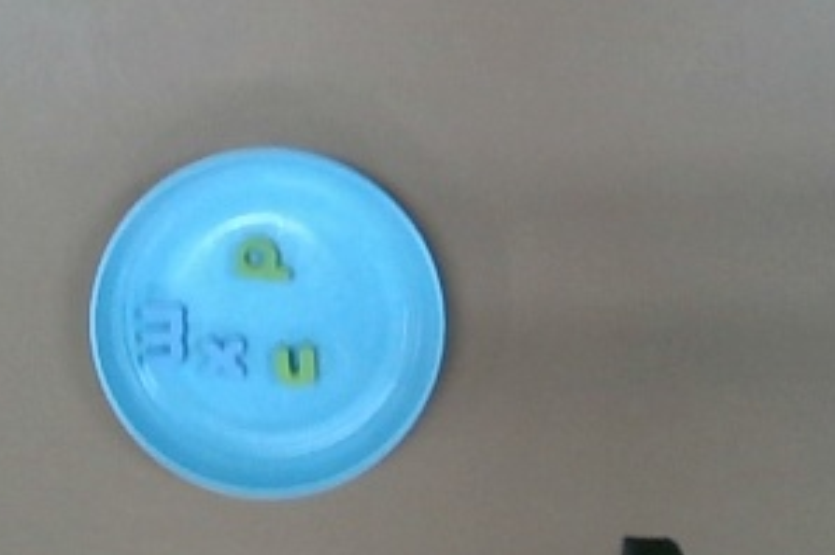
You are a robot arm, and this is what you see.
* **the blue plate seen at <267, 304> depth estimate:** 0.632 m
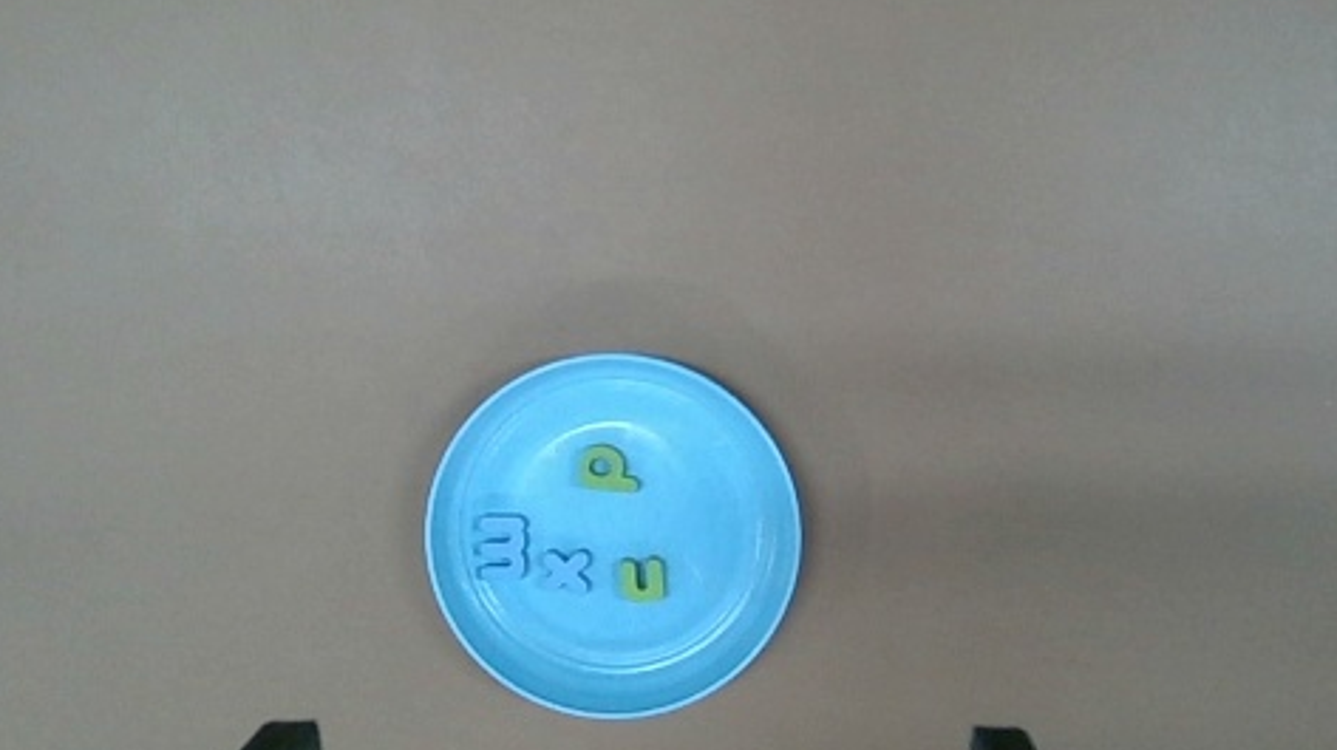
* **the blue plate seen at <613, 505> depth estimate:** 0.603 m
